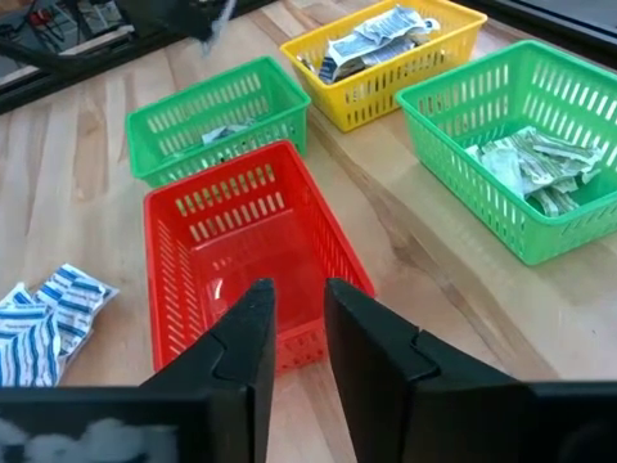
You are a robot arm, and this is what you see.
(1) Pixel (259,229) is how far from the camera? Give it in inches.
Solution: Around 12.7 in.
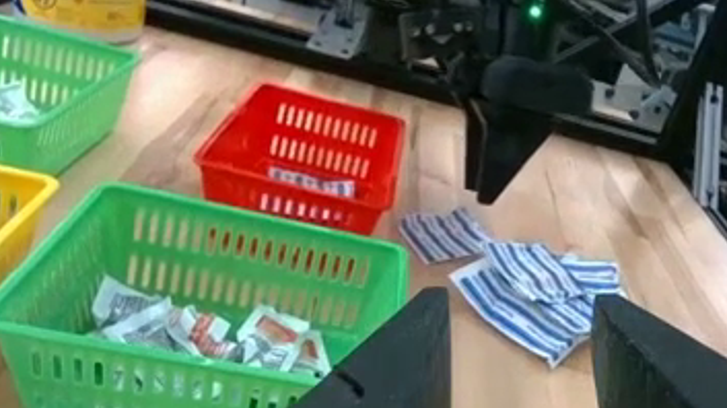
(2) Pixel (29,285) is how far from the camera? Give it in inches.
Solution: Around 10.8 in.
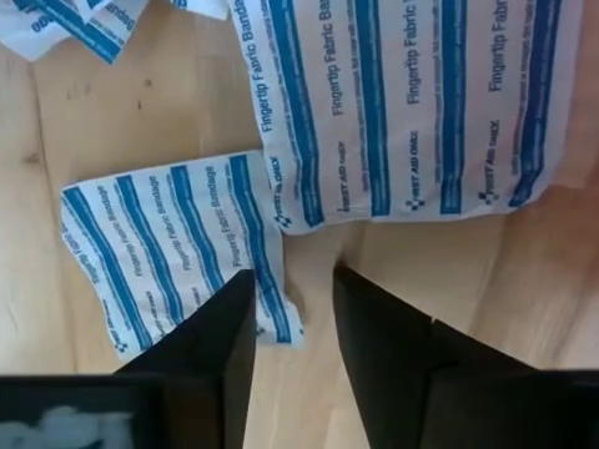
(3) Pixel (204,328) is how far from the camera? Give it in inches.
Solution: Around 2.8 in.
